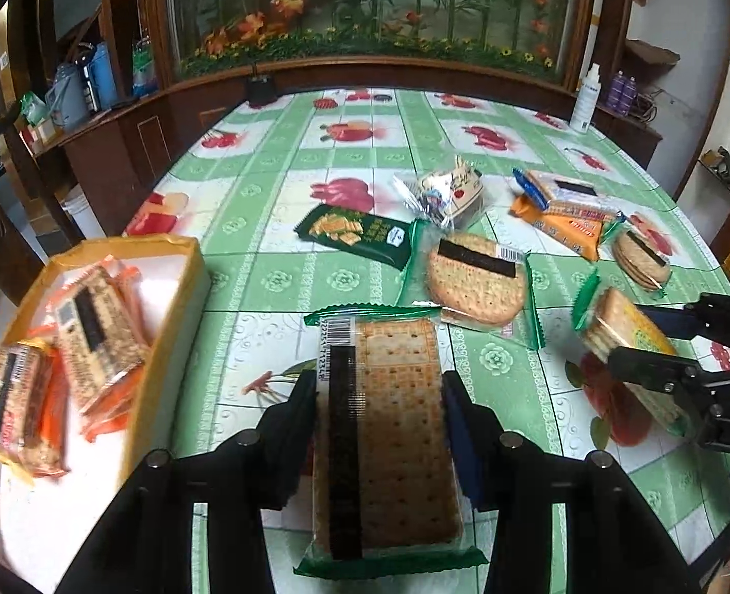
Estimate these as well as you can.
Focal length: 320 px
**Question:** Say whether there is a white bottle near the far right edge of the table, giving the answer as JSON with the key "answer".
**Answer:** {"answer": "yes"}

**Question:** Estimate how far from the lens the dark green pack at (x=356, y=235) is. Answer in a sentence.
**Answer:** The dark green pack at (x=356, y=235) sits about 23.9 cm away.

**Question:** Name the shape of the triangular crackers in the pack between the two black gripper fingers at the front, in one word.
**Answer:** Rectangular

**Question:** depth of the yellow-rimmed box at (x=186, y=289)
Answer in a sentence.
**Answer:** The camera is 17.0 cm from the yellow-rimmed box at (x=186, y=289).

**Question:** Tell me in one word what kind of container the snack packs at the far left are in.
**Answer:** Box

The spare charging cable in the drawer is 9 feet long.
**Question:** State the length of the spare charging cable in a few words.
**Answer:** 9 feet

